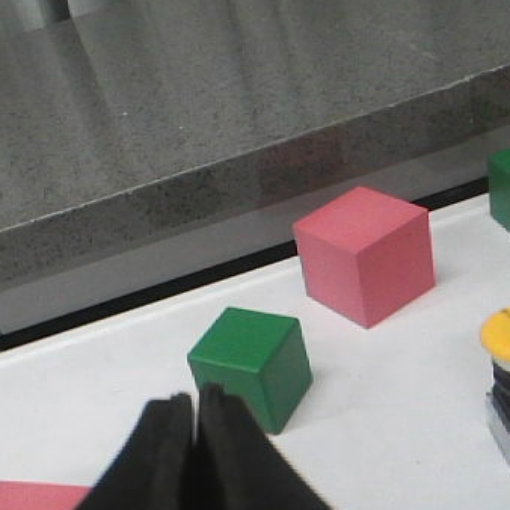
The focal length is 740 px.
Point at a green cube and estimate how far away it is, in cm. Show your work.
Position in the image: (249, 352)
Edge pixels: (210, 329), (305, 390)
Size in the image = √((305 - 210)² + (390 - 329)²) = 113 px
Actual size ≈ 6.6 cm
Depth = focal length · actual size / size in the image = 740 · 6.6 / 113 = 43.2 cm
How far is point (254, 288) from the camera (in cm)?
54.1
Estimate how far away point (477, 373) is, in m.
0.418
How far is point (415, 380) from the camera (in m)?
0.424
